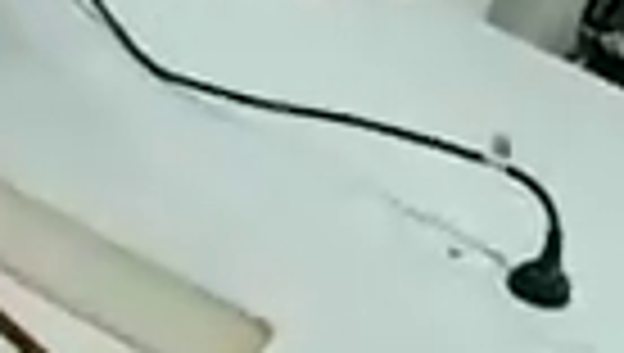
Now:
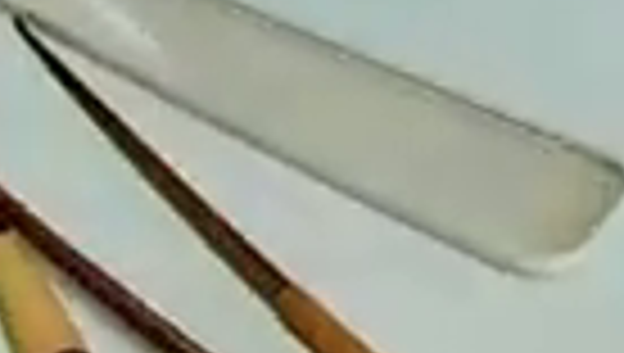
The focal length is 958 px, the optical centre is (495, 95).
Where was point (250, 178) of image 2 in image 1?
[28, 305]
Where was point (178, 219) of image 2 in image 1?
out of view
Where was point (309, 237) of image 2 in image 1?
[73, 346]
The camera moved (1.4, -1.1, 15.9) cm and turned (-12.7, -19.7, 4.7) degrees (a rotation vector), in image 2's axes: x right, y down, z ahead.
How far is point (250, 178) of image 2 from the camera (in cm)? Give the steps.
In image 1: (28, 305)
Lens distortion: too large to triangulate
Estimated depth ≈ 25.5 cm
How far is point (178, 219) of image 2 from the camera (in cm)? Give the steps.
In image 1: out of view, so can't triangulate
Estimated depth ≈ 23.8 cm
